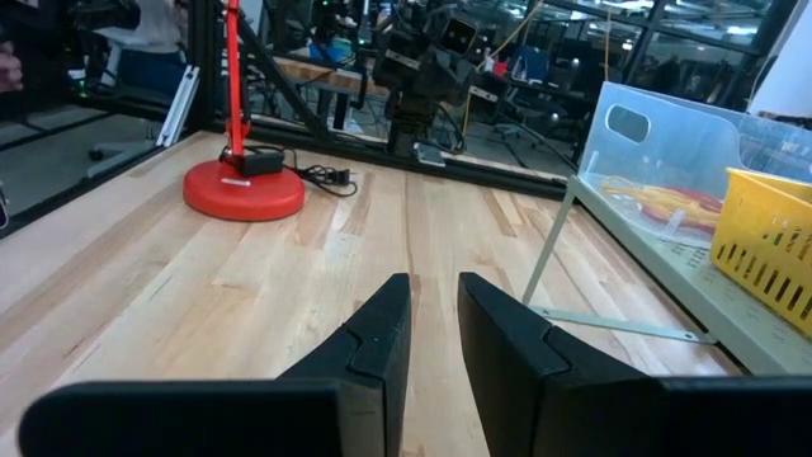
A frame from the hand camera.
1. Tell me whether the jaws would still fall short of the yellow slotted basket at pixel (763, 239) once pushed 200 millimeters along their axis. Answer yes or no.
no
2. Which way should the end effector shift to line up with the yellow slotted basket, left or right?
right
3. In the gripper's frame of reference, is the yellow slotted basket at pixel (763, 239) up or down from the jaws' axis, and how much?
33 millimeters down
